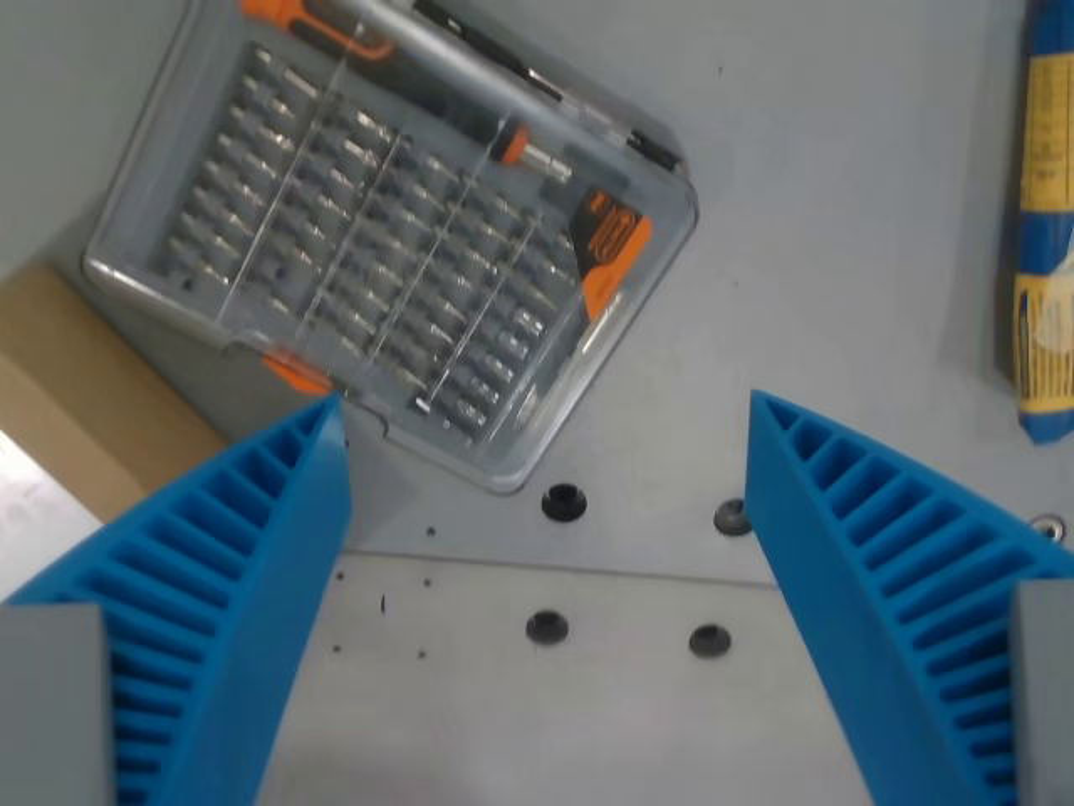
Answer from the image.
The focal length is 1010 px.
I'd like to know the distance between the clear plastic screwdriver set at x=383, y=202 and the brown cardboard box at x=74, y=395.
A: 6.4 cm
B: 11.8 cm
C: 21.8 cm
B: 11.8 cm
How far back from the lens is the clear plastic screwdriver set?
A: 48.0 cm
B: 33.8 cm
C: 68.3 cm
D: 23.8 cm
B: 33.8 cm
